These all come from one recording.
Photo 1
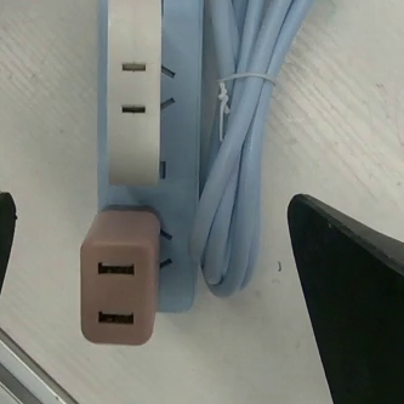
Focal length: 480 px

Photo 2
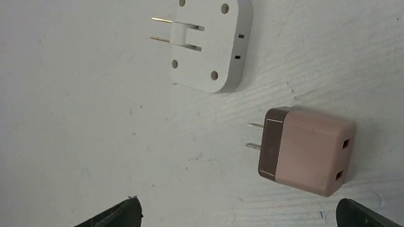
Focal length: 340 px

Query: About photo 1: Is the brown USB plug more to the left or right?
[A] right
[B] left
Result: B
